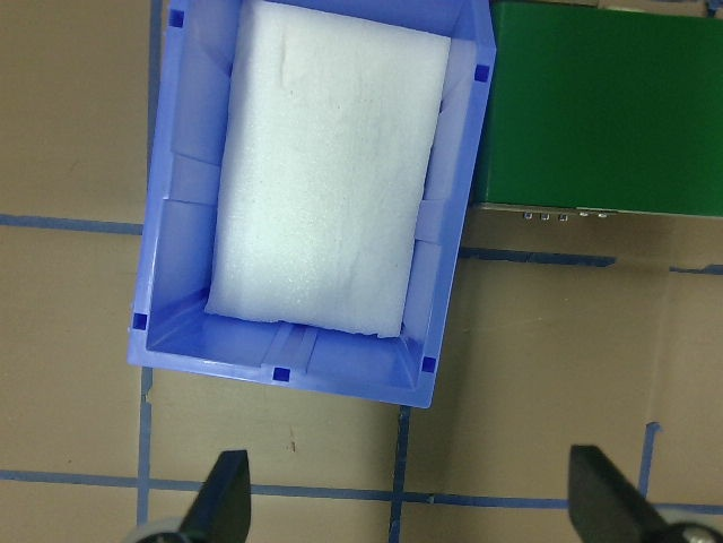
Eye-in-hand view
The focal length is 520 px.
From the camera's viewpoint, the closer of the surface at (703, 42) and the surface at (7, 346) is the surface at (703, 42).
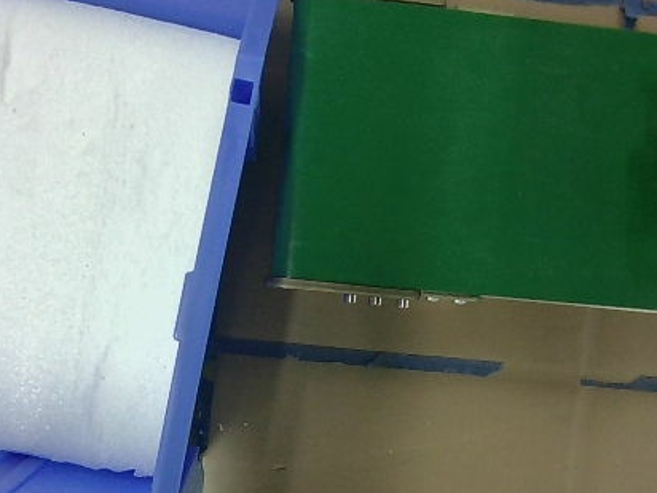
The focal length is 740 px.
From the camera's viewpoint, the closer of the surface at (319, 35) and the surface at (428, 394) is the surface at (319, 35).
